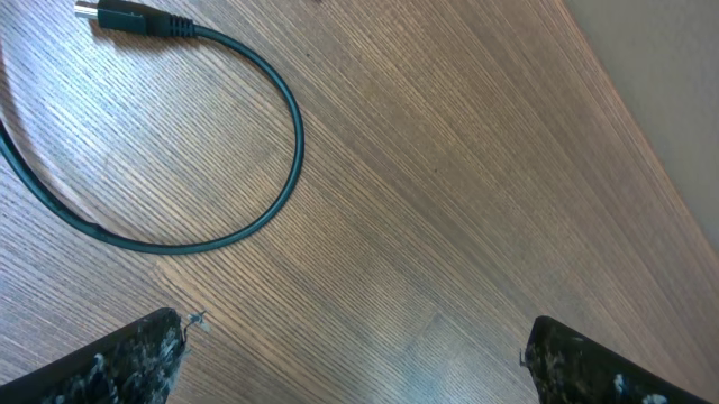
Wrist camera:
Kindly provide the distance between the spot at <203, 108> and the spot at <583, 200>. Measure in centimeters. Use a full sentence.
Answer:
The vector from the spot at <203, 108> to the spot at <583, 200> has a length of 32.3 centimeters.
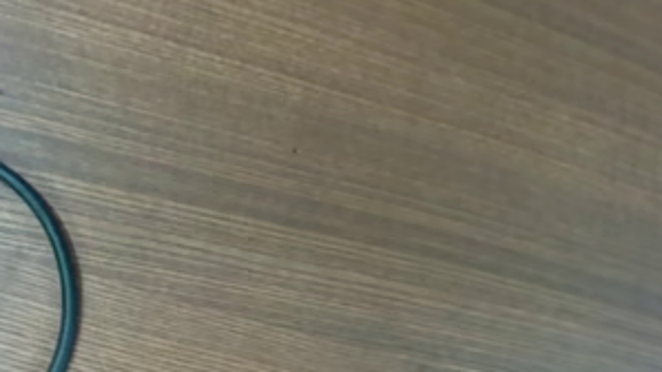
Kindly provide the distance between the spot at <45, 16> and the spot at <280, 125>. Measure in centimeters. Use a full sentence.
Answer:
The vector from the spot at <45, 16> to the spot at <280, 125> has a length of 10.5 centimeters.
